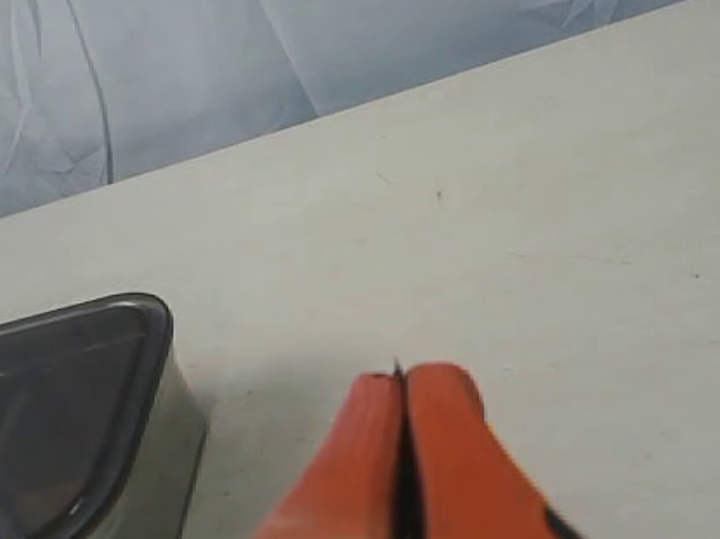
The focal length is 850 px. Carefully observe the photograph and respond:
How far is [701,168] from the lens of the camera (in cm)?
44.9

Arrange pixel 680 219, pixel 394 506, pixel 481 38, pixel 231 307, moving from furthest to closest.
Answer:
1. pixel 481 38
2. pixel 231 307
3. pixel 680 219
4. pixel 394 506

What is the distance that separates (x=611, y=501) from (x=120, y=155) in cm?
57.6

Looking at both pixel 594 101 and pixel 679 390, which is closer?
pixel 679 390

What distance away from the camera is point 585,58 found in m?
0.60

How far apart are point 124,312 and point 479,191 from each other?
0.22 m

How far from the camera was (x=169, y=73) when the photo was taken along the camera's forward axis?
0.71 meters

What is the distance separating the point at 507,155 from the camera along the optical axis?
0.53m

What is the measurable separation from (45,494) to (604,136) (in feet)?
1.17

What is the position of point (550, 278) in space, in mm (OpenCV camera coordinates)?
(96, 4, 426)

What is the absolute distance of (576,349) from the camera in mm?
381

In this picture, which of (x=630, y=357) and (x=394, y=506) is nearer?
(x=394, y=506)

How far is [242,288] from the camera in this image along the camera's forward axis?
52.7 cm

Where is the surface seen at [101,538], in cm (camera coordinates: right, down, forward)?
(-9.8, 10.1, 34.1)

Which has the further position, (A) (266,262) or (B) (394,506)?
(A) (266,262)

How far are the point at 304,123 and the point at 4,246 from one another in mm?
265

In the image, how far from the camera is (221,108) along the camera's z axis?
28.88 inches

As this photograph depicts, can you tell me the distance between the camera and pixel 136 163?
2.538ft

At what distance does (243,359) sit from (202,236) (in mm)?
158

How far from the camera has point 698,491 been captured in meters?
0.31

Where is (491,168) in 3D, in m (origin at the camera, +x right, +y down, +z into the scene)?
(0.082, -0.063, 0.527)

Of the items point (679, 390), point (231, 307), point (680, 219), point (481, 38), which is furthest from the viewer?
point (481, 38)

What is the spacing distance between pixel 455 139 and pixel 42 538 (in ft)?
1.17
